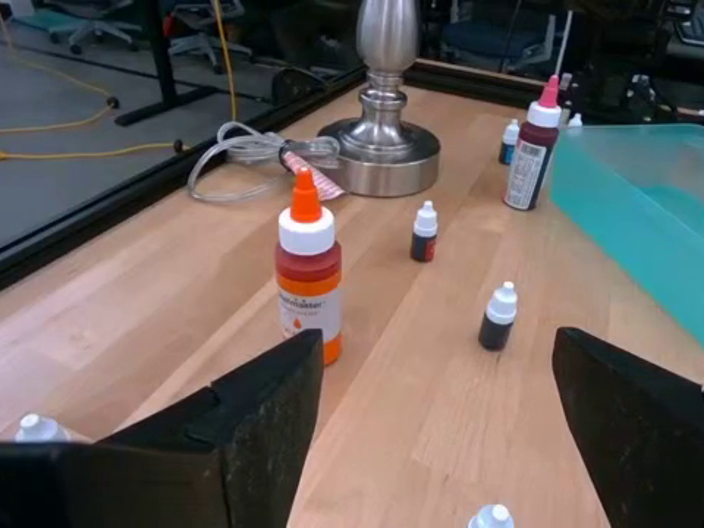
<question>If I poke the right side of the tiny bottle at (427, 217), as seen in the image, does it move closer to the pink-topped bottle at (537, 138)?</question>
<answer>No.</answer>
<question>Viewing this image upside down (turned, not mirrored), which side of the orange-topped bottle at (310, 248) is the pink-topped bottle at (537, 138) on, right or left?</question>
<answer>Left.</answer>
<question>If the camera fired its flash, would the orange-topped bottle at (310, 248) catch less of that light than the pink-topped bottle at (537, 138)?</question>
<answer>No.</answer>
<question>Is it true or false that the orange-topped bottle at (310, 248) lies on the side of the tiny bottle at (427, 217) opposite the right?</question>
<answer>True.</answer>
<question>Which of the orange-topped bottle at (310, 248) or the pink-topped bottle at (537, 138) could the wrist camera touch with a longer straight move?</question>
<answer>The pink-topped bottle.</answer>
